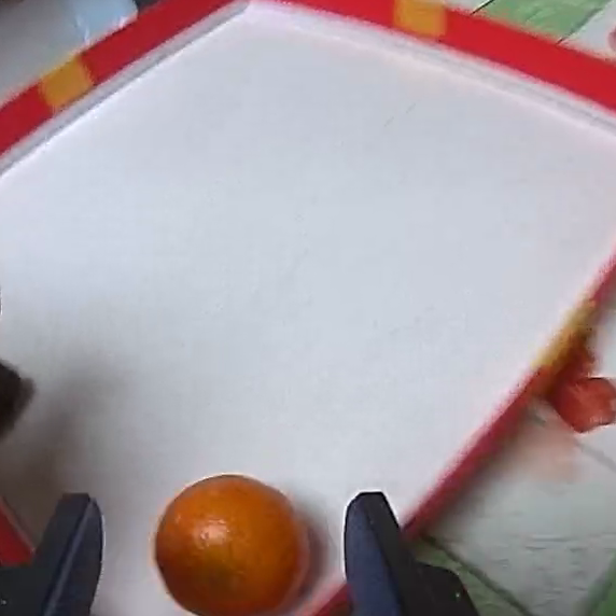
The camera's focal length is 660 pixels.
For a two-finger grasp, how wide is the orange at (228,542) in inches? 1.3 in wide.
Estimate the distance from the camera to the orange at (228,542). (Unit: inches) I'd estimate 5.5 in.
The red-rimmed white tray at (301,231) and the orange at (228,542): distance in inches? ~4.9 in
